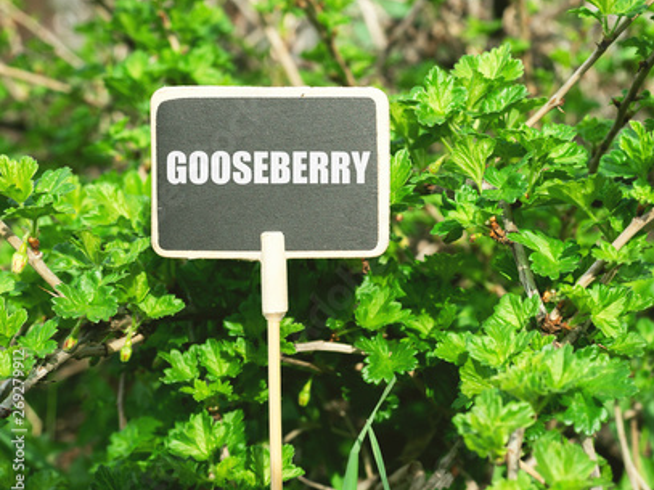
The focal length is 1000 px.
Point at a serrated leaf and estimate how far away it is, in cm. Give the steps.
Position in the image: (492, 423)
Edge pixels: (465, 439), (527, 404)
Size in pixels = √((527 - 465)² + (439 - 404)²) = 71 px
True size ≈ 2.7 cm
Distance = focal length × true size / size in pixels = 1000 × 2.7 / 71 = 38.0 cm
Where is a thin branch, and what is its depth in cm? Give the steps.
Position in the image: (523, 262)
Edge pixels: (502, 203), (540, 320)
Size in pixels = √((540 - 502)² + (320 - 203)²) = 123 px
True size ≈ 5.5 cm
Distance = focal length × true size / size in pixels = 1000 × 5.5 / 123 = 44.7 cm
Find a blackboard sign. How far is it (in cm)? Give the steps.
Position in the image: (269, 171)
Edge pixels: (153, 171), (389, 172)
Size in pixels = √((389 - 153)² + (172 - 171)²) = 236 px
True size ≈ 10.4 cm
Distance = focal length × true size / size in pixels = 1000 × 10.4 / 236 = 44.1 cm
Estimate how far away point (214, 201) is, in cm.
44.0
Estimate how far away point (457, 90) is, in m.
0.435
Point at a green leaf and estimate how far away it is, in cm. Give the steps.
Position in the image: (608, 306)
Edge pixels: (566, 293), (646, 307)
Size in pixels = √((646 - 566)² + (307 - 293)²) = 81 px
True size ≈ 3.4 cm
Distance = focal length × true size / size in pixels = 1000 × 3.4 / 81 = 42.0 cm
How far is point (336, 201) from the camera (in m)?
0.440
